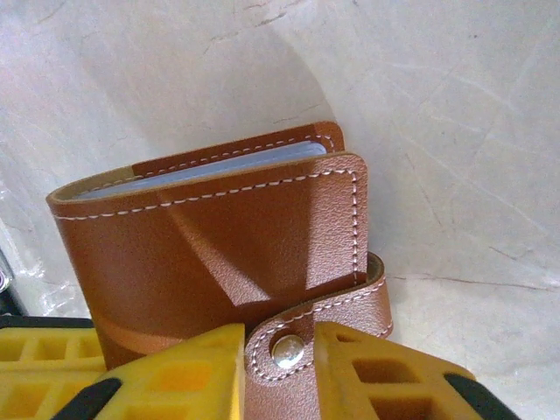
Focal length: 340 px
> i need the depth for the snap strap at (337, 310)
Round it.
About 0.09 m.
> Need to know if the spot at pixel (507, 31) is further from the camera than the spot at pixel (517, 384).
Nope.
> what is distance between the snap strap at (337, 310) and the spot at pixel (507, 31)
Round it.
About 0.07 m.
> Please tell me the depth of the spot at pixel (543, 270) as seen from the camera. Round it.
About 0.08 m.
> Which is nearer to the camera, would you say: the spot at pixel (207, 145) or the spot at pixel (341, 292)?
The spot at pixel (341, 292).
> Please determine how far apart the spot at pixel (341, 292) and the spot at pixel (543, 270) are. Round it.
About 0.05 m.
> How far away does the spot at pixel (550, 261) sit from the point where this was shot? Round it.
About 0.08 m.
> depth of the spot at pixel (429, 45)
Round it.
About 0.08 m.
